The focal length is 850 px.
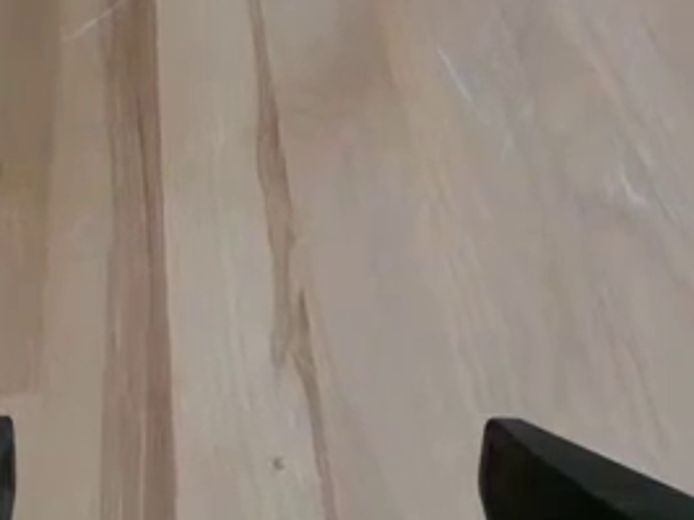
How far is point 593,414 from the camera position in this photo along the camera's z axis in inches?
10.30

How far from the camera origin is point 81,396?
0.272 meters

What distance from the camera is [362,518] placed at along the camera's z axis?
0.246 m

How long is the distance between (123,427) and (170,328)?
0.039 m

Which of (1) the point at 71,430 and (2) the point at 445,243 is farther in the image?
(2) the point at 445,243

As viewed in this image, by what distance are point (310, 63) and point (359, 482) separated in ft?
0.585

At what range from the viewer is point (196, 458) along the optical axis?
0.258 m

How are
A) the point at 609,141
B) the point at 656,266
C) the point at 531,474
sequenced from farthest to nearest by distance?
the point at 609,141, the point at 656,266, the point at 531,474

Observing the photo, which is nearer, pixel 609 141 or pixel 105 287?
pixel 105 287

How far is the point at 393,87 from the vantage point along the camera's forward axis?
0.342 metres

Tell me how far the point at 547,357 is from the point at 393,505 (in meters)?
0.066

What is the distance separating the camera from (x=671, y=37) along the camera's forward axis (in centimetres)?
34.5

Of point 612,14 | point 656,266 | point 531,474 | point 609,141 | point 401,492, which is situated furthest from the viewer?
point 612,14

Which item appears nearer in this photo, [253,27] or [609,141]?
[609,141]

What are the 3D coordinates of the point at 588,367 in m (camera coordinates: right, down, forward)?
(0.070, 0.033, 0.270)

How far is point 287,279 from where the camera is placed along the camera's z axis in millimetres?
294

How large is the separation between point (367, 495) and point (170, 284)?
10.2 cm

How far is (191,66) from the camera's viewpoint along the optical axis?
359 millimetres

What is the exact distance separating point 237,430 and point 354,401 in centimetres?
3.7

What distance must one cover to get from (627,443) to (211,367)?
0.409 ft

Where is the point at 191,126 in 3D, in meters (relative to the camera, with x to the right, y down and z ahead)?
(-0.064, -0.054, 0.339)

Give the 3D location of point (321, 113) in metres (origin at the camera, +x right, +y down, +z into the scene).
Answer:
(-0.012, -0.057, 0.338)

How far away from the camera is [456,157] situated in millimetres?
320
